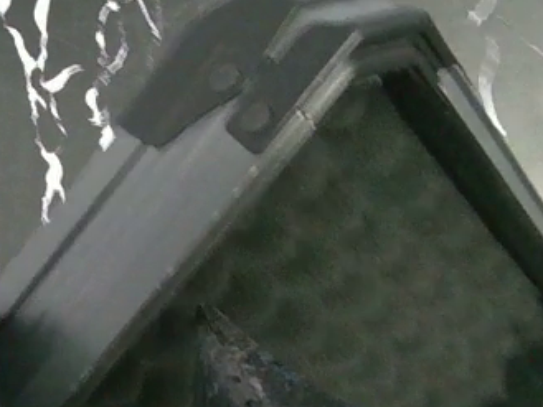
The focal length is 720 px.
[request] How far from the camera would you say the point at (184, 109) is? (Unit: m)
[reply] around 0.143 m
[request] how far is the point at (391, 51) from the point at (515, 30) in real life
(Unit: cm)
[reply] around 23.0 cm
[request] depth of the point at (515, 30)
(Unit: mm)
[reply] around 348 mm
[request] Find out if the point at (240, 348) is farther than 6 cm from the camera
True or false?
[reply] true
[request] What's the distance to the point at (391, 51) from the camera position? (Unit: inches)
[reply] around 5.5 in
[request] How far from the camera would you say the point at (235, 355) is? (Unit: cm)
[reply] around 11.1 cm
